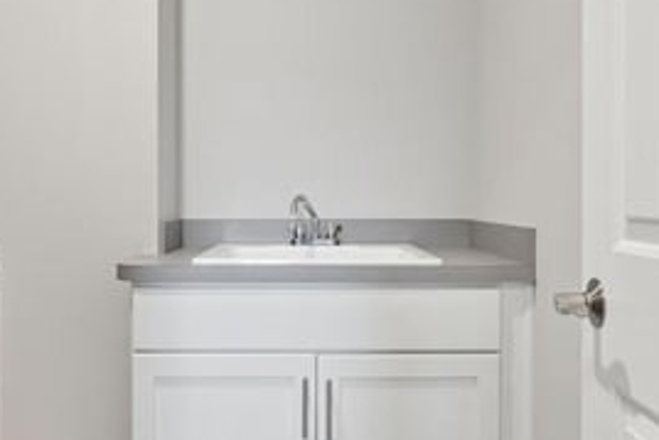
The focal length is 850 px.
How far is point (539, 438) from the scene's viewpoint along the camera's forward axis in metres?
1.98

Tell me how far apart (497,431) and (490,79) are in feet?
3.41

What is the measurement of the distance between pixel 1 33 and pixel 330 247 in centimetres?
115

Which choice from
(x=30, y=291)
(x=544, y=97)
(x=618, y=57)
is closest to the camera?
(x=618, y=57)

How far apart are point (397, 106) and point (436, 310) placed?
2.90ft

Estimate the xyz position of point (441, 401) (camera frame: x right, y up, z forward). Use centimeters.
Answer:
(27, -44, 206)

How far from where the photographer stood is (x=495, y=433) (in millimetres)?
2056

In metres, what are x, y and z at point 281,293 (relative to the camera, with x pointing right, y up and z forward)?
(-0.12, -0.18, 2.05)

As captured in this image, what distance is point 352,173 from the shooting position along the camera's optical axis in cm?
273

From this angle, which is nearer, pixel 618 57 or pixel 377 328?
pixel 618 57

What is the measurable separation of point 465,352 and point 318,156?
0.92 m

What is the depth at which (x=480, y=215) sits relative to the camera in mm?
2615

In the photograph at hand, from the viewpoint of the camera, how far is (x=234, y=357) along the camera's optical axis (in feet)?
6.70

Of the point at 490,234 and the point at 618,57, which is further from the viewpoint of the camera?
the point at 490,234

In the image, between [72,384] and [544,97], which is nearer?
[544,97]

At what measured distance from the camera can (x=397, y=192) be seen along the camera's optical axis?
274 cm

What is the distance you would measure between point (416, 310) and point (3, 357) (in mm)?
1207

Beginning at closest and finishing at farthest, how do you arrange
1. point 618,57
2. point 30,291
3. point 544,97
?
point 618,57 < point 544,97 < point 30,291

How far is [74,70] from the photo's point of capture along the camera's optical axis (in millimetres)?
2402

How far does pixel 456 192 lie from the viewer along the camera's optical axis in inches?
108

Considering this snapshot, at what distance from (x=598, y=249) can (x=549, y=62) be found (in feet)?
3.18

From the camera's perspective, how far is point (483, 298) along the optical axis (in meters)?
2.06

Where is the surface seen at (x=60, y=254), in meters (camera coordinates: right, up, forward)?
(-0.77, -0.10, 2.41)
